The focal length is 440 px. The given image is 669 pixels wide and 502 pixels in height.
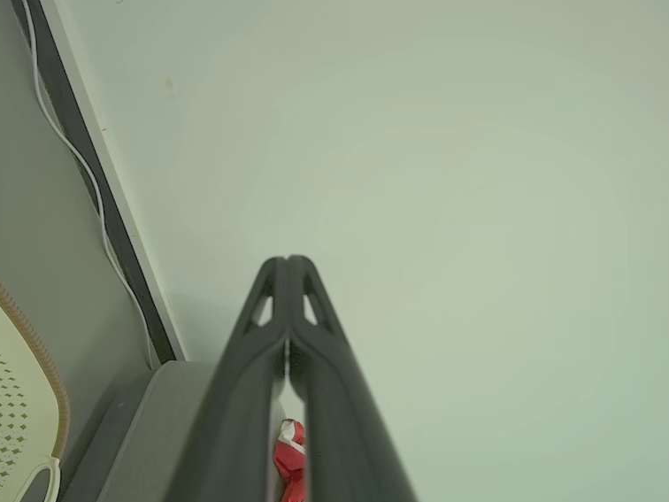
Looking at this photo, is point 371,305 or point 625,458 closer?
point 371,305

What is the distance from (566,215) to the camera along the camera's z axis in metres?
0.621

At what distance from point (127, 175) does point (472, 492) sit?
40.02 inches

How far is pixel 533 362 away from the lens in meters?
0.784

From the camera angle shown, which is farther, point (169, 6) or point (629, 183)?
point (629, 183)

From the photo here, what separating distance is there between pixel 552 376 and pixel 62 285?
0.799m

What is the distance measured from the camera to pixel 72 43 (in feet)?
1.664

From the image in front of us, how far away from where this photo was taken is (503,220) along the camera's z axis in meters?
0.631

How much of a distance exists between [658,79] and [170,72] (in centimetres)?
55.6

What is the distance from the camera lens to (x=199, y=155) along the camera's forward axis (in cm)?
59.8

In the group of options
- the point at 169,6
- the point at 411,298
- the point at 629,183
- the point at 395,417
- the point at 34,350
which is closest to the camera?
the point at 34,350

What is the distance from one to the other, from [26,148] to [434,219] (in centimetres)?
54.7

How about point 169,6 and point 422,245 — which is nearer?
point 169,6

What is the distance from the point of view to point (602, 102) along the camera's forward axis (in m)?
0.531

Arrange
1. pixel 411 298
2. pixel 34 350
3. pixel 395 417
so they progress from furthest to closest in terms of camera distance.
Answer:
1. pixel 395 417
2. pixel 411 298
3. pixel 34 350

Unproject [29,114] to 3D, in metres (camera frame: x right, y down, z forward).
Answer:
(-0.386, -0.175, 0.506)

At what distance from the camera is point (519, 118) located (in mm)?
546

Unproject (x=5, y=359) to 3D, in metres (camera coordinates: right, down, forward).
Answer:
(-0.308, 0.104, 0.373)

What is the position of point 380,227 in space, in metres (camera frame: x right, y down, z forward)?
(0.065, -0.035, 0.652)

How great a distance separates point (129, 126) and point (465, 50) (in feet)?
1.425

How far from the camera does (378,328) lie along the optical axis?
30.58 inches

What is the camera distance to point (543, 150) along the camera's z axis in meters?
0.569

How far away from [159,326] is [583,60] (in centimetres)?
75.2
